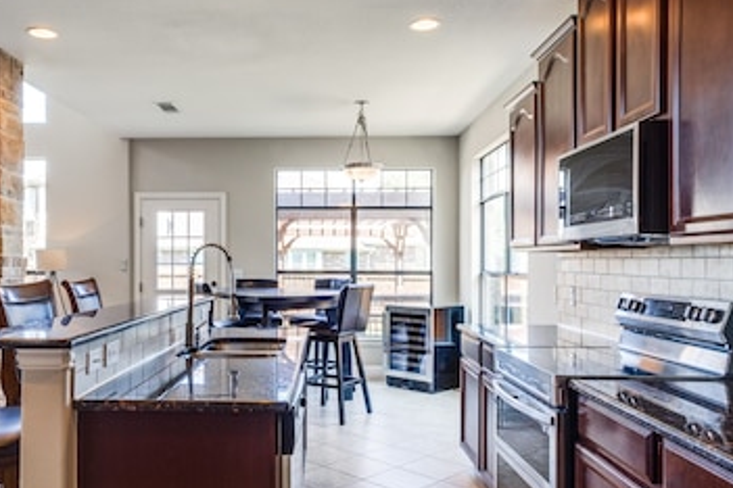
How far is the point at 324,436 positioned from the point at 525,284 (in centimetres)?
192

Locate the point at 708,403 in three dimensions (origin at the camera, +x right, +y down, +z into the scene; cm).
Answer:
(91, 44, 183)

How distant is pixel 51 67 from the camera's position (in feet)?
14.0

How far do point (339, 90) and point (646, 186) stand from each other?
10.6 ft

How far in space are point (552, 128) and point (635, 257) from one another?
2.35 ft

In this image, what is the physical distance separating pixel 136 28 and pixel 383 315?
4.08 metres

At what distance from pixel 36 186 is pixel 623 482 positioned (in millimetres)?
6739

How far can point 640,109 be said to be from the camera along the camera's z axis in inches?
94.4

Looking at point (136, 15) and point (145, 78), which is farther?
point (145, 78)

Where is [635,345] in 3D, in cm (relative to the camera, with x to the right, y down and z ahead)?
(108, 42, 276)

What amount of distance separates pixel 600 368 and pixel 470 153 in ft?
14.6

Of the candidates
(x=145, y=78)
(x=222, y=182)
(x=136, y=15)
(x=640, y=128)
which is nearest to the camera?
(x=640, y=128)

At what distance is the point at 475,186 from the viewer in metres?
6.56

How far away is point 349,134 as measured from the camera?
22.9ft

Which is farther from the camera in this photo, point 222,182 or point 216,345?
point 222,182

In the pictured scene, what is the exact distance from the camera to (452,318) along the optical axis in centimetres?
648

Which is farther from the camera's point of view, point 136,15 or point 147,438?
point 136,15

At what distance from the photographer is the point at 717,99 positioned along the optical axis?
1.98 meters

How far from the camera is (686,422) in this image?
5.28ft

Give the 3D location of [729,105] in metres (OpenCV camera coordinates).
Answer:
(0.98, -0.37, 1.93)

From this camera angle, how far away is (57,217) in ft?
22.1

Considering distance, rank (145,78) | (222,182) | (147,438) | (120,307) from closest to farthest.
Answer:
(147,438)
(120,307)
(145,78)
(222,182)

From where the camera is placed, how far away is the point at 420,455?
4.15 meters
